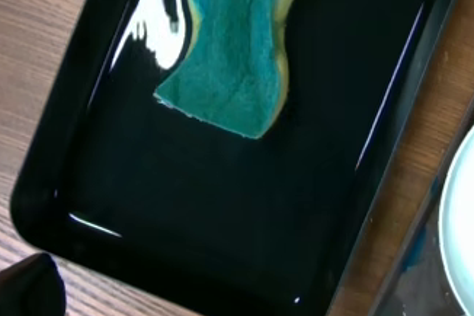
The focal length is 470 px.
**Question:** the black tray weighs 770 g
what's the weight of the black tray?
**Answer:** the black tray weighs 770 g.

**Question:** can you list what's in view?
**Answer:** there's a black tray, a green and yellow sponge, a wooden surface, part of a white round-edged thing on the right and a dark gripper tip in the corner.

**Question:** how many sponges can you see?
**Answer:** just one

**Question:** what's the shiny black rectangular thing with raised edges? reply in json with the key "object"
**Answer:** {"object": "tray"}

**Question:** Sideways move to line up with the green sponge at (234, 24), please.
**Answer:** 3.5 centimetres to the left

